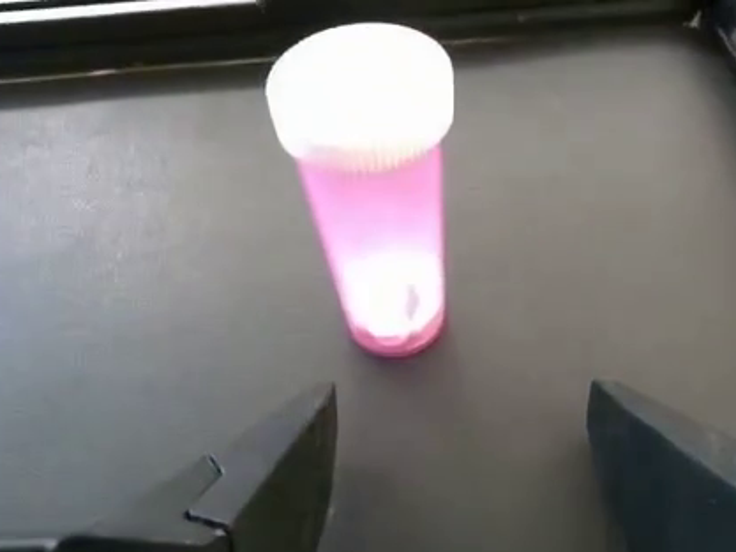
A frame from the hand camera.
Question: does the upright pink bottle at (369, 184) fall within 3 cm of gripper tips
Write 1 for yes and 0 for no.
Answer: 0

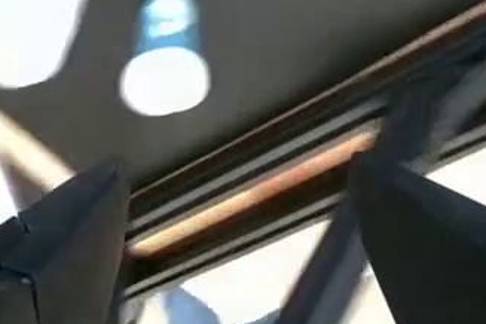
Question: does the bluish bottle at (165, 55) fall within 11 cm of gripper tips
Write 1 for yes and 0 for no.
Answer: 1

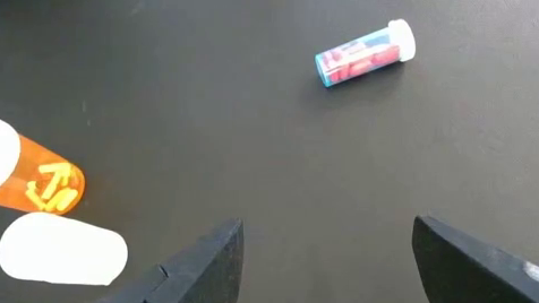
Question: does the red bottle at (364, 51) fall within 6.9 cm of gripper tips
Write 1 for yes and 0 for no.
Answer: 0

